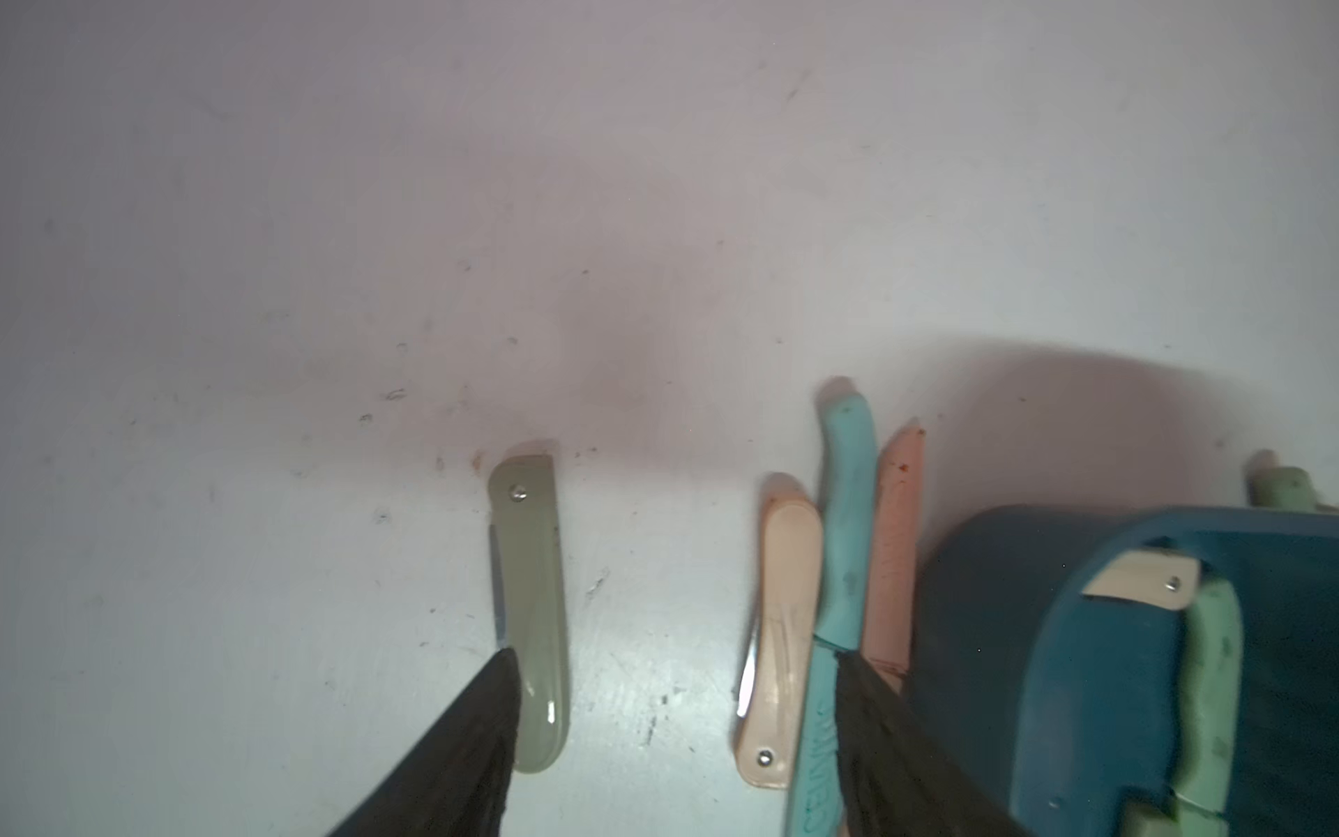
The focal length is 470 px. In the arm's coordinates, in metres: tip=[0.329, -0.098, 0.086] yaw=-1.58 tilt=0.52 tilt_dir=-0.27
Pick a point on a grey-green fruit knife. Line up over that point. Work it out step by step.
Grey-green fruit knife: at (533, 616)
Spot straight below the gripper: (640, 568)
Offset right in the picture ≈ -0.038 m
Offset up in the picture ≈ -0.014 m
Picture right, in the arm's axes = (cos(yaw), sin(yaw)) = (cos(-1.58), sin(-1.58)) = (-0.009, -1.000)
Picture up, in the arm's axes = (-sin(yaw), cos(yaw)) = (1.000, -0.009)
Move = offset right × picture right + offset up × picture up = -0.038 × (-0.009, -1.000) + (-0.014) × (1.000, -0.009) = (-0.014, 0.038) m
New position = tip + move = (0.329, -0.098) + (-0.014, 0.038) = (0.315, -0.060) m
Length of the move = √((-0.014)² + 0.038²) = 0.040 m
Lined up already (within 0.02 m)? 0.040 ≥ 0.02, so no
